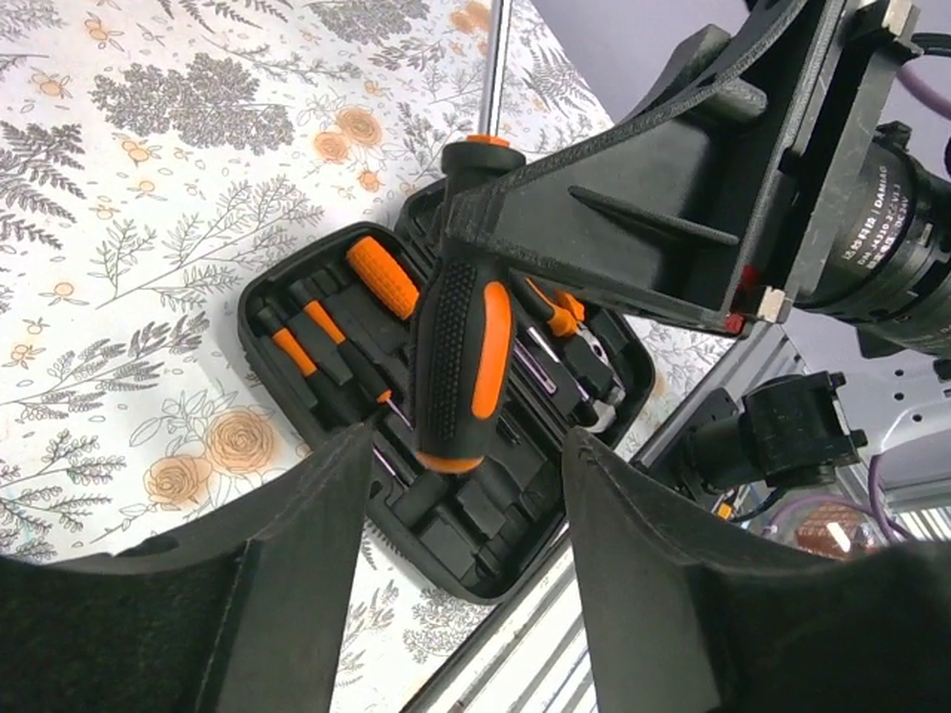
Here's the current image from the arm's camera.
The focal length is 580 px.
Aligning the TCP with the small screwdriver at pixel (x=367, y=378) requires a shift to the left.
Comparing distances from the fingertips to the large screwdriver at pixel (x=464, y=327) and to the tool case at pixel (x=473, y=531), the shorter one belongs to the large screwdriver.
